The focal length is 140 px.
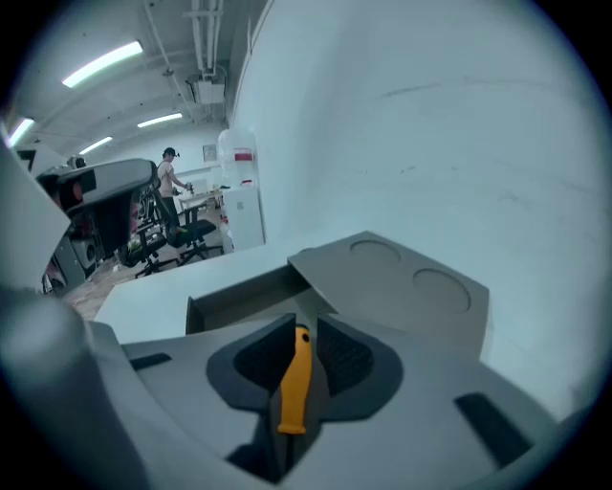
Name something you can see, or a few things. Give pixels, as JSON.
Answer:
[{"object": "screwdriver", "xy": [296, 383]}]

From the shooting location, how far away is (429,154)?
0.146 m

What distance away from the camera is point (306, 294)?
0.199 metres

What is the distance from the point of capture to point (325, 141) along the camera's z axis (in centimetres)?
32.6

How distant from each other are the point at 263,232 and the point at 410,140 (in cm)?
125.1

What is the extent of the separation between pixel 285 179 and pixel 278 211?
0.703 feet

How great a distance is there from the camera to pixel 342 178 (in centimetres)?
31.3

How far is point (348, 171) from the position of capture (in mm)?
293

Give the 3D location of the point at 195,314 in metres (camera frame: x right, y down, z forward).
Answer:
(-0.136, 0.089, 0.142)

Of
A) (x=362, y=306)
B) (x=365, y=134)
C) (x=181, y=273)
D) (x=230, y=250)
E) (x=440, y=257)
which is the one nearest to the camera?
(x=362, y=306)

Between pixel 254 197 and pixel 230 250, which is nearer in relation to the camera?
pixel 254 197

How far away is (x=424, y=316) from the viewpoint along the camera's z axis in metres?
0.106

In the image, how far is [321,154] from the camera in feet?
1.161

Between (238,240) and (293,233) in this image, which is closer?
(293,233)

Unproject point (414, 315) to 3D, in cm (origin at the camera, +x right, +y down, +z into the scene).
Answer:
(10.4, 7.0, 11.0)

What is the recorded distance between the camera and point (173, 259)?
5.145 ft

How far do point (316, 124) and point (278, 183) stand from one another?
39.3 centimetres

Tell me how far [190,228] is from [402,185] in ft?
5.926
